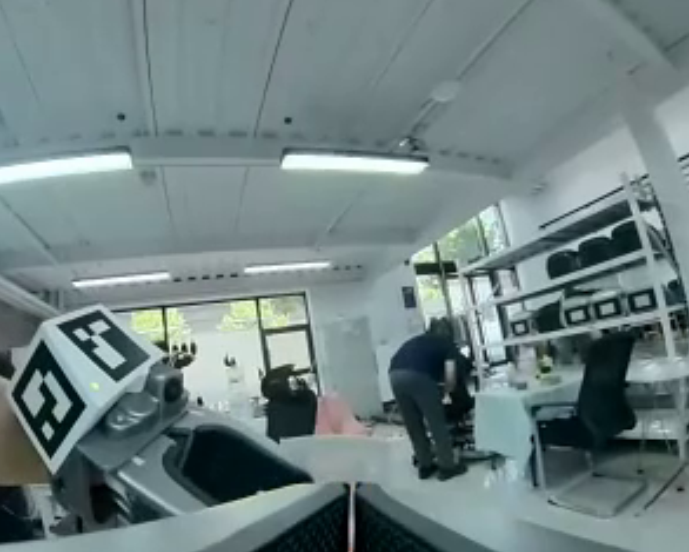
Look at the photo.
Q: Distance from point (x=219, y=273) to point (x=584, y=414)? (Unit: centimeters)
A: 472.7
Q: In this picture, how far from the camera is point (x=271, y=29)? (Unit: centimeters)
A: 178.9
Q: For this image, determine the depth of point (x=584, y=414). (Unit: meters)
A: 1.567
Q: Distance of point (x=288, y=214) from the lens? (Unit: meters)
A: 4.122
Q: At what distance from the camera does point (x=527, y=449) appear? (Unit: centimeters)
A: 201.5
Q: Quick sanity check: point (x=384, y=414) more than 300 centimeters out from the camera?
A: Yes
